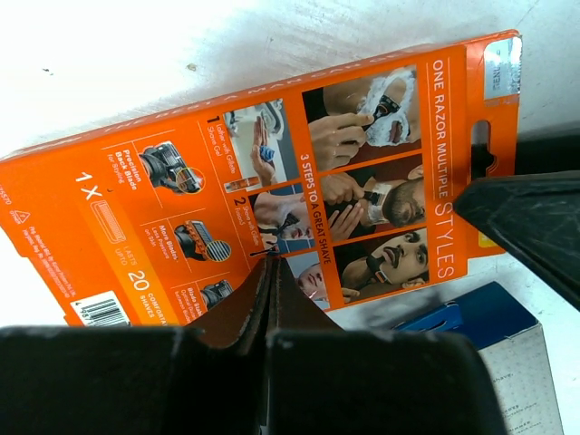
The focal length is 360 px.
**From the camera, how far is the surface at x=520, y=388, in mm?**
186 mm.

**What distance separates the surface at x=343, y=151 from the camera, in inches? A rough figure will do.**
5 in.

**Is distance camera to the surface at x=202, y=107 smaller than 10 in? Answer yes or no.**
Yes.

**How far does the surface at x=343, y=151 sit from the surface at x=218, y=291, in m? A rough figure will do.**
0.08 m.

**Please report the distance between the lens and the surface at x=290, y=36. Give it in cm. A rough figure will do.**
13 cm.

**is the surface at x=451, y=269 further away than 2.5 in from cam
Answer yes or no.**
Yes.

